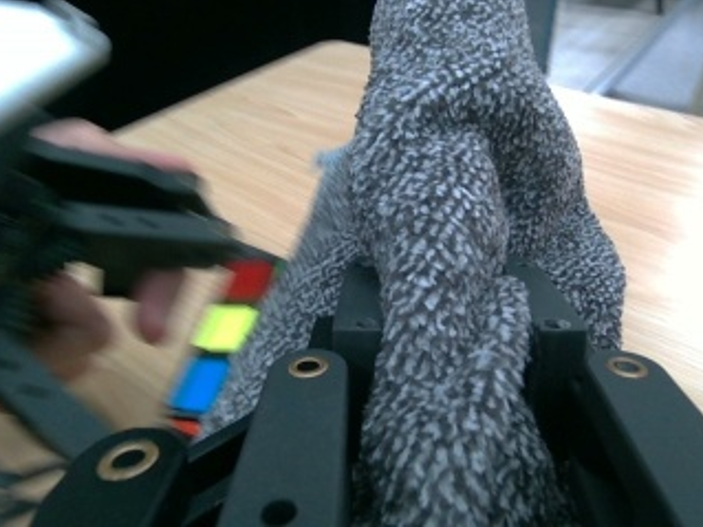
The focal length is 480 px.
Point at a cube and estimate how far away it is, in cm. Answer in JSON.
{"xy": [221, 327], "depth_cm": 13.6}
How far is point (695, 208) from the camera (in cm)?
33.7
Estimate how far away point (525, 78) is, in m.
0.09
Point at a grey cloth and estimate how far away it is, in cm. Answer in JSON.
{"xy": [463, 219], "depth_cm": 7.8}
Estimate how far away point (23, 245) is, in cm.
12.6
